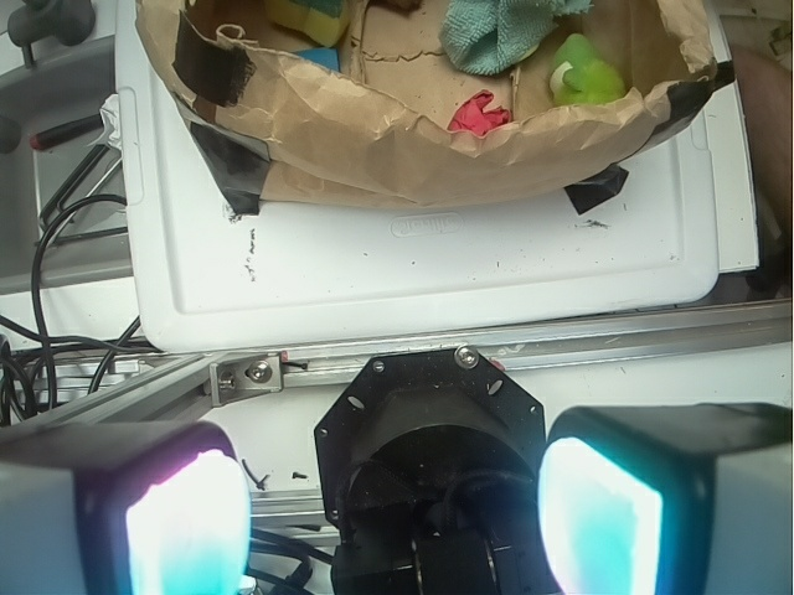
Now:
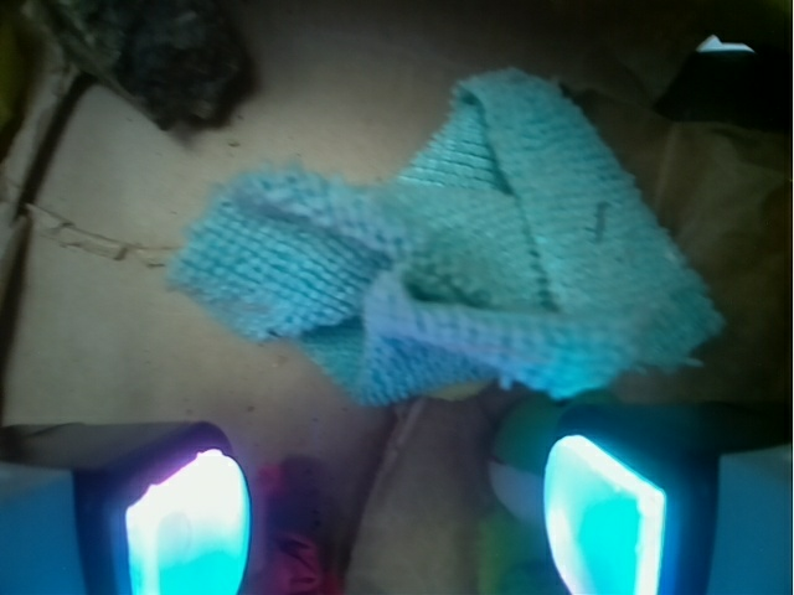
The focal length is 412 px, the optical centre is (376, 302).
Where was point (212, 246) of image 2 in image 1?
[489, 56]
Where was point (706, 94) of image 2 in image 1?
out of view
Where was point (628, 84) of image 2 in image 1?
out of view
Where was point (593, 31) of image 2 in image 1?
out of view
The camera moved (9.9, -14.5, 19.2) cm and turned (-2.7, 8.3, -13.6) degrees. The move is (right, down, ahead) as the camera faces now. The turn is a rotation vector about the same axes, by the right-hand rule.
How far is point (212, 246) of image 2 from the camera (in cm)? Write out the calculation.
Match in image 1: (489, 56)
Lens distortion: too large to triangulate
Estimated depth ≈ 6.7 cm
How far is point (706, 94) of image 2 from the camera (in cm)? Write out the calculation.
Match in image 1: out of view, so can't triangulate
Estimated depth ≈ 8.9 cm
